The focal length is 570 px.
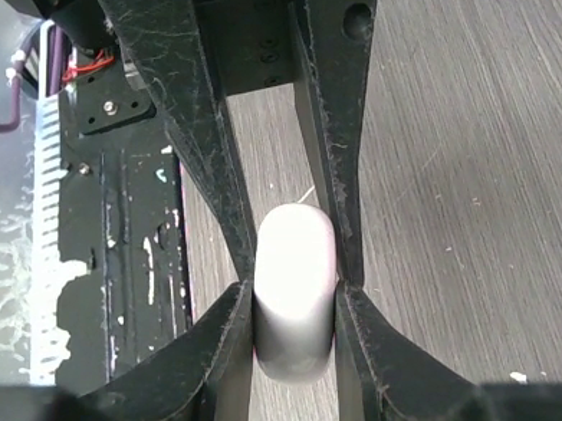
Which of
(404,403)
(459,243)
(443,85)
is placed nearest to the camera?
(404,403)

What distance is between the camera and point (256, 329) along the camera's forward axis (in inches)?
5.35

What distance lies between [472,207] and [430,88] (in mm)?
89

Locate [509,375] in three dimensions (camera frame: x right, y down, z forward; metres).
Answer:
(0.124, 0.090, 0.298)

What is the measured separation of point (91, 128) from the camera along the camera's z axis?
0.46 m

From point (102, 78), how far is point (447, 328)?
1.099 ft

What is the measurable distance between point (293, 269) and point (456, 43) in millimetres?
298

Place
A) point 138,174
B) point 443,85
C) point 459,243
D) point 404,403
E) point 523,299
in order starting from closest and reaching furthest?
point 404,403
point 523,299
point 459,243
point 443,85
point 138,174

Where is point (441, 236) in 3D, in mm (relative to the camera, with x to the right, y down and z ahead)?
(97, 16, 337)

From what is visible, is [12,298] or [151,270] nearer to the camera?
[151,270]

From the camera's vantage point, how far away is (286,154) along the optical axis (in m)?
0.40

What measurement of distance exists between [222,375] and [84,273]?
348mm

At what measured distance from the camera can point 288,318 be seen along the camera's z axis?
0.13 m

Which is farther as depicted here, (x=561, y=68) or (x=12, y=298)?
(x=12, y=298)

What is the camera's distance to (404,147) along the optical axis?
36.6 centimetres

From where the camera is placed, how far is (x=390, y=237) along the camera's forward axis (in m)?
0.35

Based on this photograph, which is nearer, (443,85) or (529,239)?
(529,239)

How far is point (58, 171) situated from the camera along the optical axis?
46.1cm

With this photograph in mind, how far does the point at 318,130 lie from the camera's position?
0.15 meters

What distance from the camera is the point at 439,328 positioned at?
0.32m

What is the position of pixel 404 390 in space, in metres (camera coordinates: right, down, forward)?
(0.017, 0.025, 0.076)

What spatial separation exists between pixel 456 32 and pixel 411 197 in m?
0.12
